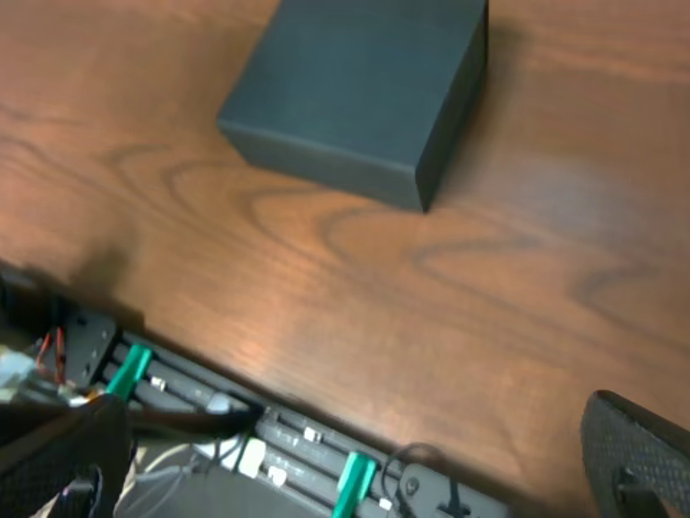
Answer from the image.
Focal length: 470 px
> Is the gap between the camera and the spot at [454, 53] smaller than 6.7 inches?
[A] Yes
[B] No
[B]
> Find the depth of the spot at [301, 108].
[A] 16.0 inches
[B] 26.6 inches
[A]
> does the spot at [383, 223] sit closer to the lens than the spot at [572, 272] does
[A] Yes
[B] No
[B]
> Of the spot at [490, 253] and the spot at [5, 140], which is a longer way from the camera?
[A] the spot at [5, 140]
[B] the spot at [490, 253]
[A]
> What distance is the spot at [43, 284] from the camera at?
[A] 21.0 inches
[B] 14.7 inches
[A]
